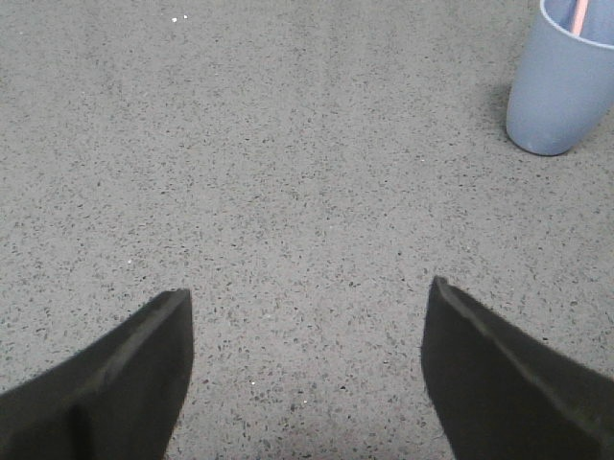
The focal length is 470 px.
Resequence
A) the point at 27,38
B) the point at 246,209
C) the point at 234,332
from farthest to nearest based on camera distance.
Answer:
1. the point at 27,38
2. the point at 246,209
3. the point at 234,332

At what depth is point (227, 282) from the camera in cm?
29.8

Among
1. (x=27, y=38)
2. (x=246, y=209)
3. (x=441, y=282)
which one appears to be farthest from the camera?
(x=27, y=38)

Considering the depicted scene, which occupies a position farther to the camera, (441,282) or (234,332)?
(234,332)

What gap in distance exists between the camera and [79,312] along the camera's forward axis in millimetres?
284

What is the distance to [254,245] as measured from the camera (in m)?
0.315

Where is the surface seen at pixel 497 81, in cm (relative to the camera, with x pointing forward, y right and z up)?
(43.0, 17.2, 11.5)

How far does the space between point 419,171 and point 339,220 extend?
80 mm

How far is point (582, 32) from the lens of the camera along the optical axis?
0.348 m

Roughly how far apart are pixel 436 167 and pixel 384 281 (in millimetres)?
112

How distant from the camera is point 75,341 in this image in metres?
0.273

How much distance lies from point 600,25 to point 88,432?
39.9 centimetres

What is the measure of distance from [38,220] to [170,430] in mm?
276

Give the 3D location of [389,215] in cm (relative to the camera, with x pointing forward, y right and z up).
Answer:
(33.4, 5.8, -0.5)

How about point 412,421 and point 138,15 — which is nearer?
point 412,421

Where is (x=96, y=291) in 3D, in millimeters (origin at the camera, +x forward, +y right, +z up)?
(293, -131, -51)

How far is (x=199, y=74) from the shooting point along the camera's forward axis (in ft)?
1.410

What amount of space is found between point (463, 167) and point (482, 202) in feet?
0.117

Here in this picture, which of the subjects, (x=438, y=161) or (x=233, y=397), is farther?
(x=438, y=161)

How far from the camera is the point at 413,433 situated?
0.806 feet

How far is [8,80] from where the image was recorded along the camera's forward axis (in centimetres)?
41.9

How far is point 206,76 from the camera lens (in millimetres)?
428

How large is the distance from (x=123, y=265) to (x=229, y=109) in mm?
163
